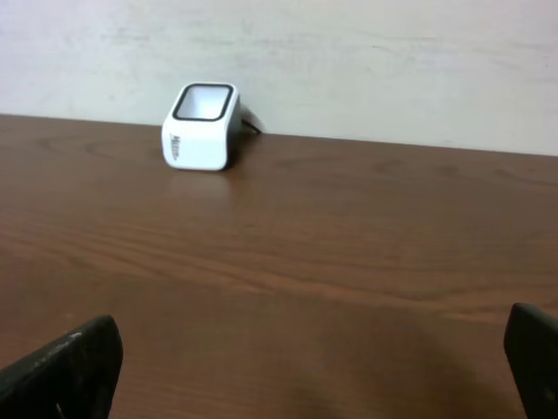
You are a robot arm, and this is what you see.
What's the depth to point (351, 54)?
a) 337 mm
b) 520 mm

b

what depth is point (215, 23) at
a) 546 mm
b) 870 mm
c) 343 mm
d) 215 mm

a

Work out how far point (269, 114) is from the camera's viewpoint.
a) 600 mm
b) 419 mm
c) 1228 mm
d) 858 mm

a

